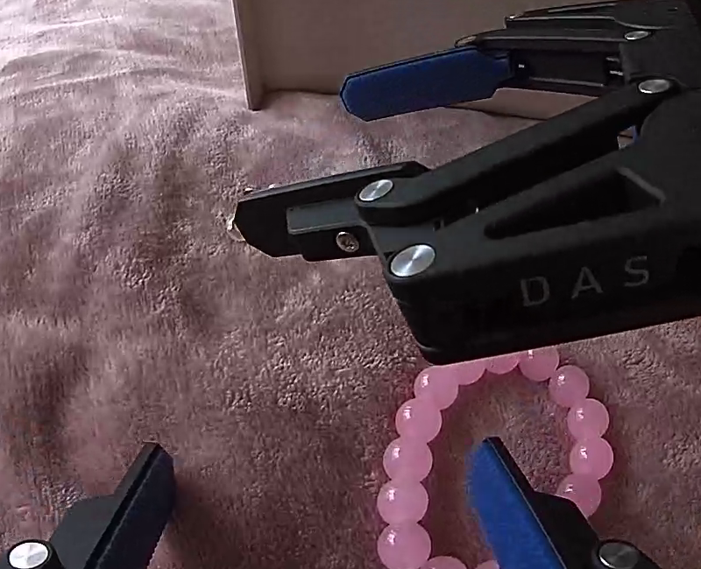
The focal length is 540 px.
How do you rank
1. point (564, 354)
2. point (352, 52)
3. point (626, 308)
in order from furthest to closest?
point (352, 52), point (564, 354), point (626, 308)

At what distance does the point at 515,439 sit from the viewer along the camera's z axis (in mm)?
136

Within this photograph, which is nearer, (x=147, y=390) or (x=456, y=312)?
(x=456, y=312)

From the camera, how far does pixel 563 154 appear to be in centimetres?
9.0

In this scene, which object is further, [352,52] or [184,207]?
[352,52]

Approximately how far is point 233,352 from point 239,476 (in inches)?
1.50

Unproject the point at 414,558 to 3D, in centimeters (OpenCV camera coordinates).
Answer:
(1.5, 6.1, 11.0)

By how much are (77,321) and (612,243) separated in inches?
5.64

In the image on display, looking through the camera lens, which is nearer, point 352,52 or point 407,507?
point 407,507

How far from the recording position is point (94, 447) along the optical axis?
12.1cm

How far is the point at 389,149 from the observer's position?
218mm

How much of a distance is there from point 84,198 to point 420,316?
0.501 ft

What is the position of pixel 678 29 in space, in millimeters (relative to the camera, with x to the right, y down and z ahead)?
(82, -64, 105)

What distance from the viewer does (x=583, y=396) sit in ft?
0.468

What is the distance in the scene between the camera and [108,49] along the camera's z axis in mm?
277

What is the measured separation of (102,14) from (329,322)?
1.037ft

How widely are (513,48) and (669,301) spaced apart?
0.106 m

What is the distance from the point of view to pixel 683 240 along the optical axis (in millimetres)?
64

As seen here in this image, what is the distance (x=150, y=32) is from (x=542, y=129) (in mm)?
287

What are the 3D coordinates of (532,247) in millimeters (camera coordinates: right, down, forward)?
(26, -5, 74)

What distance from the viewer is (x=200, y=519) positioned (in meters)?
0.112

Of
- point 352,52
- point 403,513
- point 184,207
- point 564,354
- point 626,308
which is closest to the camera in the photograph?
point 626,308

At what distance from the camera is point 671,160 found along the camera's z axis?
0.071 metres
